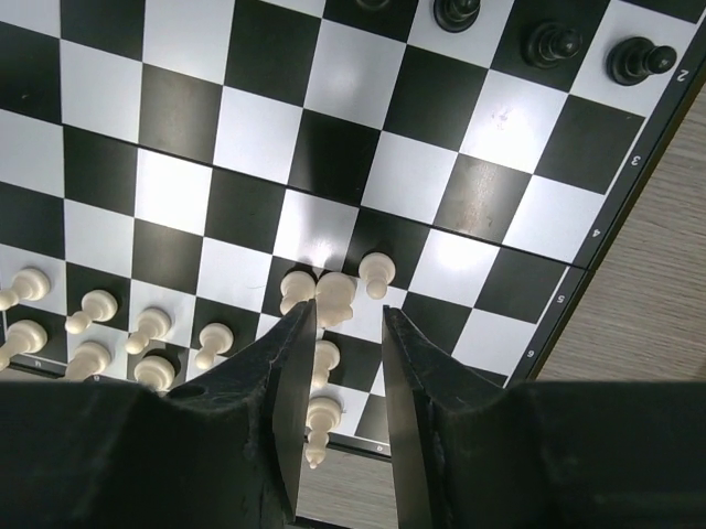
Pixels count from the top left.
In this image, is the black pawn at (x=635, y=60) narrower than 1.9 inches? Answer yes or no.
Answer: yes
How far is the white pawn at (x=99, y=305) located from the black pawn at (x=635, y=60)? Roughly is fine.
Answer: approximately 9 inches
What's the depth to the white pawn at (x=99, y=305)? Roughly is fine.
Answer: approximately 8 inches
